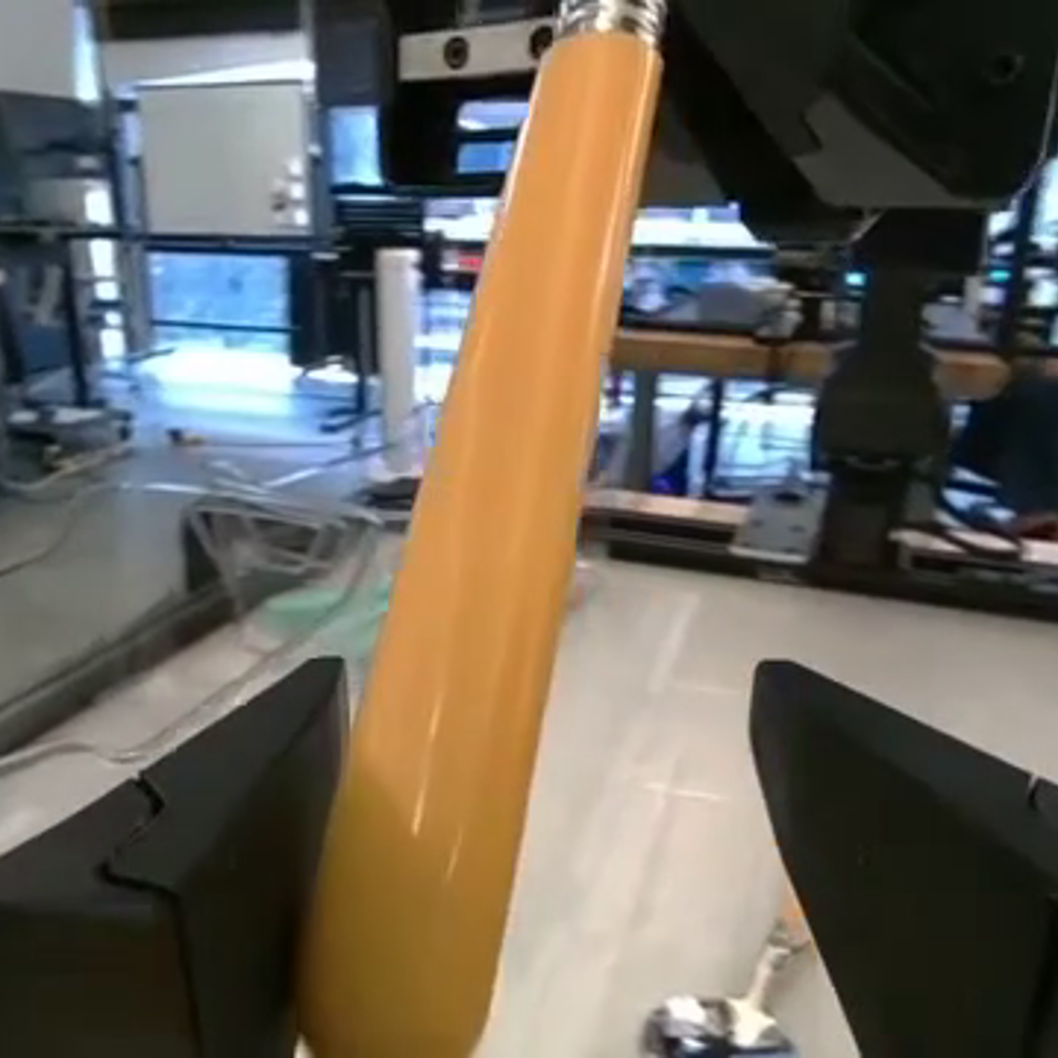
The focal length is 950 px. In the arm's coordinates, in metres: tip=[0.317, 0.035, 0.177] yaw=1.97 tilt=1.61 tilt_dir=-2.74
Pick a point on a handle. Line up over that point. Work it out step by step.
Handle: at (474, 559)
Going straight down, the gripper lands at: (556, 703)
Error right in the picture: about -0.010 m
Error up in the picture: about -0.019 m (measured in the arm's xy plane; from this camera angle, the point appears above the landing spot)
Picture right, in the arm's axes = (cos(yaw), sin(yaw)) = (cos(1.97), sin(1.97)) = (-0.389, 0.921)
Picture up, in the arm's axes = (-sin(yaw), cos(yaw)) = (-0.921, -0.389)
Move = error right * picture right + error up * picture up = -0.010 * (-0.389, 0.921) + (-0.019) * (-0.921, -0.389) = (0.021, -0.002) m
Goal = tip + move = (0.317, 0.035) + (0.021, -0.002) = (0.338, 0.033) m
Distance to move = sqrt(0.021^2 + (-0.002)^2) = 0.021 m
Lined up already (within 0.02 m)? 0.021 >= 0.02, so no
